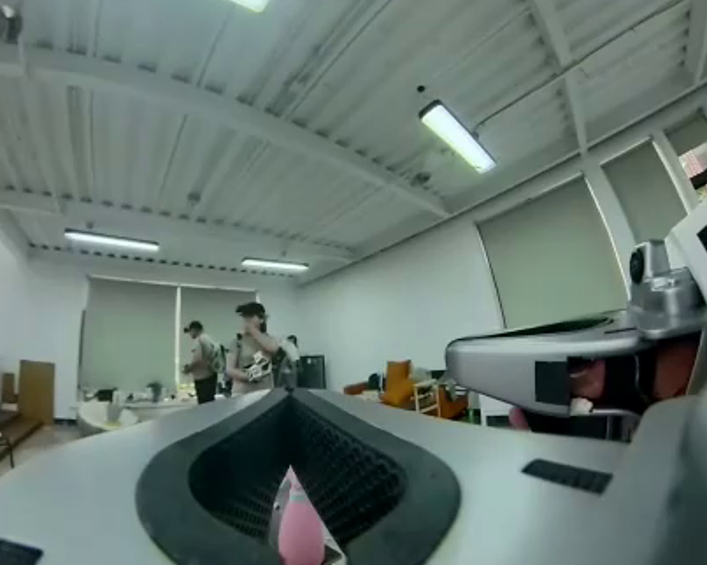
Question: Farther one, point (497, 244) or point (469, 160)? Answer in a sentence.
Answer: Between point (469, 160) and point (497, 244), the one that lies farther from the camera is point (497, 244).

Question: What's the range from the camera to point (458, 413)? Answer in a sentence.
Answer: The image puts point (458, 413) at a depth of 3.37 m.

Question: Which object has the greater depth, point (444, 339) or point (62, 165)? Answer in a sentence.
Answer: From the camera's viewpoint, the farther of point (444, 339) and point (62, 165) is point (444, 339).

Question: What's the distance to point (321, 318) from the camera position? Answer in a sentence.
Answer: The z-distance from the camera to point (321, 318) is 5.72 m.

Question: What's the z-distance of point (427, 67) from the camera? Answer in a sentence.
Answer: Along the camera's viewing axis, point (427, 67) is 1.61 m out.

Question: How far apart, point to point, are point (427, 67) and point (321, 318)? Answer in a sentence.
Answer: Measured in 3D, the distance from point (427, 67) to point (321, 318) is 4.89 m.

Question: Kindly provide the distance between point (62, 165) and point (444, 339). Answer in a sentence.
Answer: Between point (62, 165) and point (444, 339), the distance is 5.29 m.

